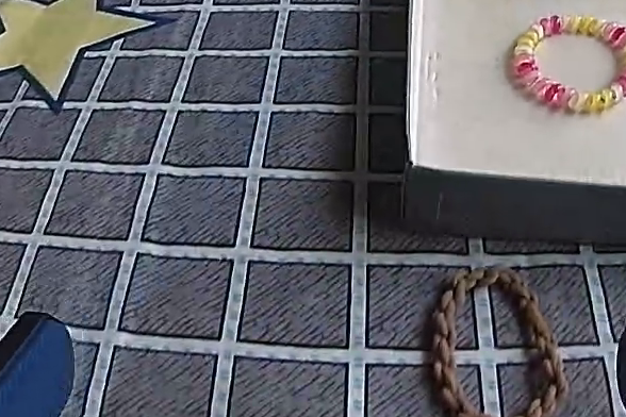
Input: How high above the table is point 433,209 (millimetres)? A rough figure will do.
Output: It's 16 mm up.
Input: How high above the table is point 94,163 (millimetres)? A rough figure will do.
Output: It's 0 mm up.
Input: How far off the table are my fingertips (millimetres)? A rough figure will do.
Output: The drop is 80 mm.
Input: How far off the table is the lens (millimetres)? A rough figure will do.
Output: It's 197 mm up.
